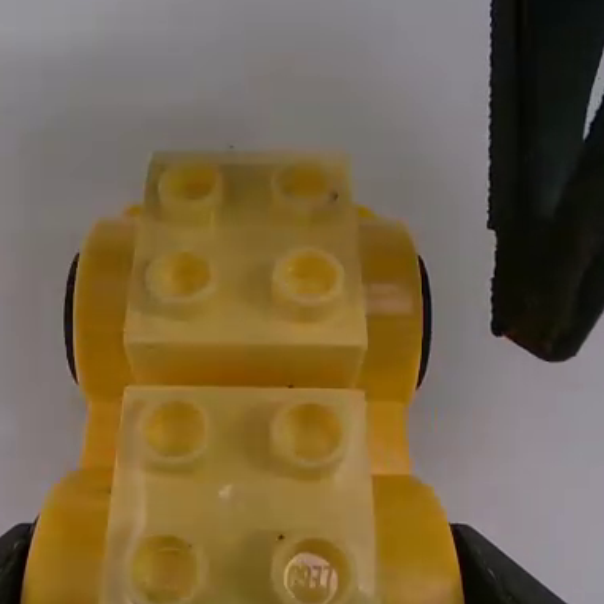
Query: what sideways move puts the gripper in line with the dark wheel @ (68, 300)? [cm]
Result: 2.7 cm to the left
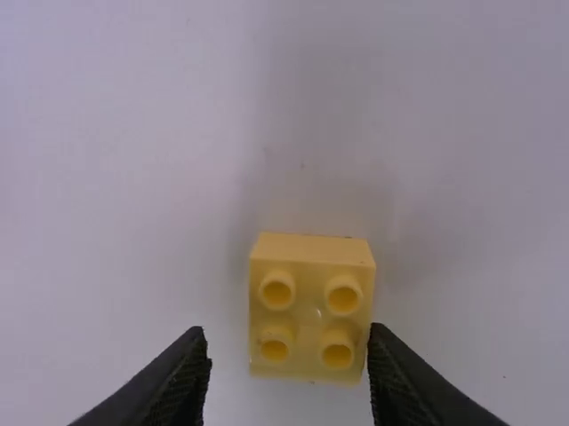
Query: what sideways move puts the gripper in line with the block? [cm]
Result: 0.6 cm to the right
